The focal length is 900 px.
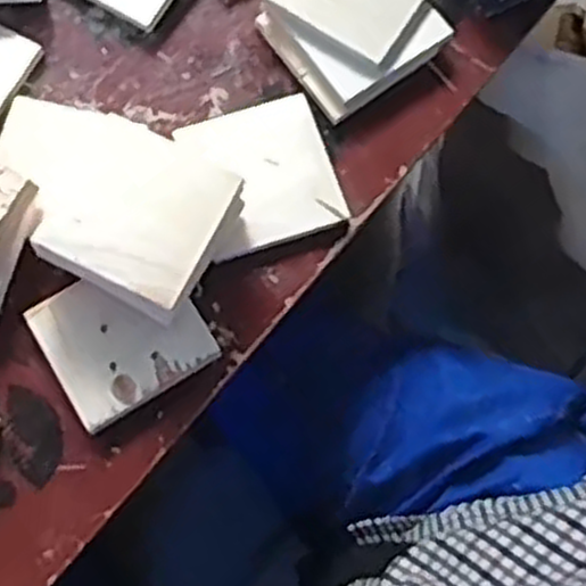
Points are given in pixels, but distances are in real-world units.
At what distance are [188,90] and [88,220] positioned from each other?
13.4cm

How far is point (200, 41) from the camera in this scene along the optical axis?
23.52 inches

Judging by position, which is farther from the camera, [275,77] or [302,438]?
[302,438]

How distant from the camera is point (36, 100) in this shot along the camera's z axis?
579 millimetres

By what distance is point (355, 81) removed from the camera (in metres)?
0.578

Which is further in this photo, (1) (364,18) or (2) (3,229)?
(1) (364,18)

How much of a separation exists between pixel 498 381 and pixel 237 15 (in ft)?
1.010

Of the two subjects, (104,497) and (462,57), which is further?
(462,57)

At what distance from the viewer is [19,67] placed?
0.577 metres

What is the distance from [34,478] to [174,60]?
280 mm

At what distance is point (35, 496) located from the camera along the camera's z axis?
535 mm

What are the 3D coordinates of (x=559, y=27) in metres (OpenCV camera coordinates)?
(0.274, -0.274, 0.933)

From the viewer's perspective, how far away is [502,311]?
921mm

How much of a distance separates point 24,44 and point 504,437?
40.6 centimetres

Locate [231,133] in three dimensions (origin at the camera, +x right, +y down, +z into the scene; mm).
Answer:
(-39, -102, 570)

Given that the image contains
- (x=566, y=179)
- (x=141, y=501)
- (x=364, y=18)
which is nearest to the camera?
(x=364, y=18)

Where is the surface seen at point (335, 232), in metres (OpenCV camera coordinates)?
(0.026, -0.039, 0.573)

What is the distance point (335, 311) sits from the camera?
0.715 meters

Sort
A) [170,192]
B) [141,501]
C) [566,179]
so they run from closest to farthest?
[170,192] → [566,179] → [141,501]

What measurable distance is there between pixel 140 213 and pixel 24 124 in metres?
0.123

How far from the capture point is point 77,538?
1.733 feet

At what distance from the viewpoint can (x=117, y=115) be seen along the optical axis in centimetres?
57.5

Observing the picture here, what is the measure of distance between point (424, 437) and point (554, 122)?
0.804 ft
